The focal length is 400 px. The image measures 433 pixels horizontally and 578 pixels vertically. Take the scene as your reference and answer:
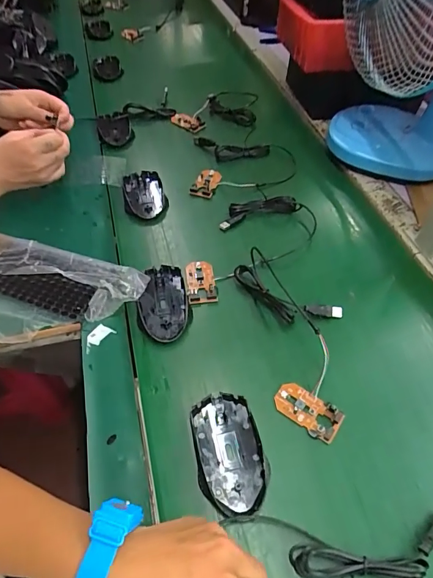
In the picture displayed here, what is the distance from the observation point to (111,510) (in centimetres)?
28.1

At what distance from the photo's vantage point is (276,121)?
85.6 centimetres

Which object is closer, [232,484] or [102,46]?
[232,484]

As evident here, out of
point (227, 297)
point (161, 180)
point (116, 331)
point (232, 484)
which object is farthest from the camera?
point (161, 180)

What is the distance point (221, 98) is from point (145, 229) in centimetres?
41.3

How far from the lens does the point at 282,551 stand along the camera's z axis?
0.34m

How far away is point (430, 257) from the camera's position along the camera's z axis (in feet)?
1.83

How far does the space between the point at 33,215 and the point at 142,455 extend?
0.38 m

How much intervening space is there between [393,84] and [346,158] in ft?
0.51

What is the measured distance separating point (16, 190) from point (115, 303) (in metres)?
0.26

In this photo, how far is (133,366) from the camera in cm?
44.6

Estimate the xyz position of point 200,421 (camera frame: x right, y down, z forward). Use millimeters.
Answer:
(-16, 134, 405)

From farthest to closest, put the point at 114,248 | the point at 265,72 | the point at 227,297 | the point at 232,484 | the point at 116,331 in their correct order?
the point at 265,72, the point at 114,248, the point at 227,297, the point at 116,331, the point at 232,484

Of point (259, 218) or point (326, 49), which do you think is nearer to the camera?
point (259, 218)

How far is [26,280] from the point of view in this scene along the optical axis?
513 mm

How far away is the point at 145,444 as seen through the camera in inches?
15.27

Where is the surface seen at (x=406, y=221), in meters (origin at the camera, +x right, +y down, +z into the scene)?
(0.292, -0.104, 0.614)

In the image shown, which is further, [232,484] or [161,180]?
[161,180]

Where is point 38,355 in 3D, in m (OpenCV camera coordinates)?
(-0.239, 0.089, 0.535)

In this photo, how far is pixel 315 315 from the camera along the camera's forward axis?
492 mm

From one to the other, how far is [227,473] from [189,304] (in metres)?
0.20

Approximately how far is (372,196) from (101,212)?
1.429 feet

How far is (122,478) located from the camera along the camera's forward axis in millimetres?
375
